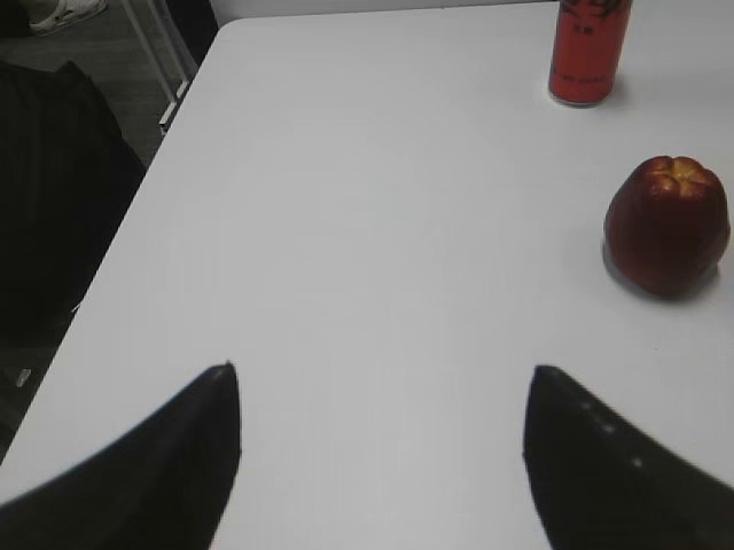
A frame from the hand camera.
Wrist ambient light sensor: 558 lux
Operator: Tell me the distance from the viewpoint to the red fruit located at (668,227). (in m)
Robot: 0.325
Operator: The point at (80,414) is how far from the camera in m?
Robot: 0.355
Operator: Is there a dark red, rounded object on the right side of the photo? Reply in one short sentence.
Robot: Yes, there is a dark red, rounded object on the right side.
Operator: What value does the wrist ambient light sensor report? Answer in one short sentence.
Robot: The wrist ambient light sensor reports 558 lux.
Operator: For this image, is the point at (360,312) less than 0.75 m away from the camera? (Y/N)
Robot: Y
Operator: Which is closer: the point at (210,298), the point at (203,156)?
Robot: point at (210,298)
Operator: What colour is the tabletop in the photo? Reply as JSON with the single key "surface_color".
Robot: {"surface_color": "white"}
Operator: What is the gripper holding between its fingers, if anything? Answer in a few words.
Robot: Nothing, it is empty.
